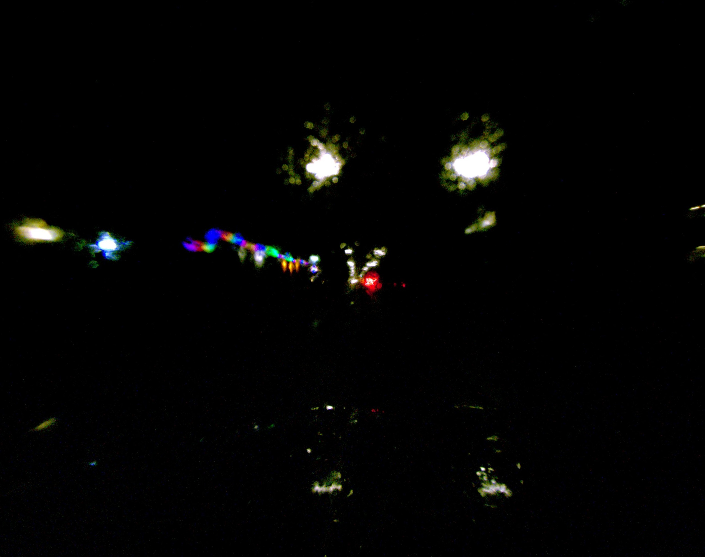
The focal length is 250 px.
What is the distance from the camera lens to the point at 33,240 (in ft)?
28.8

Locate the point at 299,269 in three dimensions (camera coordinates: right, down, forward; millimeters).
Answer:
(-9815, -2021, 44363)

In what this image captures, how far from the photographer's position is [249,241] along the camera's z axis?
2429 cm

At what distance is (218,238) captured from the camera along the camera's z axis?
18.8 m

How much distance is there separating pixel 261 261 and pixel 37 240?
18442mm

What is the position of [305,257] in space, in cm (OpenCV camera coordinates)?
(-956, -472, 4897)

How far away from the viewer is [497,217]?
130 ft

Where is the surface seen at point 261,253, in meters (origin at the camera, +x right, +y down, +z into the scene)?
(-10.21, -3.01, 27.26)

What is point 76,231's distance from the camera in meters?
10.4

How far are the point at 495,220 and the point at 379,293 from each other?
2535 cm

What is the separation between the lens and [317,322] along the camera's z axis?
9.80m

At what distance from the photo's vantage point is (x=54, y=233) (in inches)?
386

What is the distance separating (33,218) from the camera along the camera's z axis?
9.02 metres

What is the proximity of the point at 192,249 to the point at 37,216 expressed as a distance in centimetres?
762

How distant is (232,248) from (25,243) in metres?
12.0

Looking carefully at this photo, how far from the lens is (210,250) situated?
18319mm
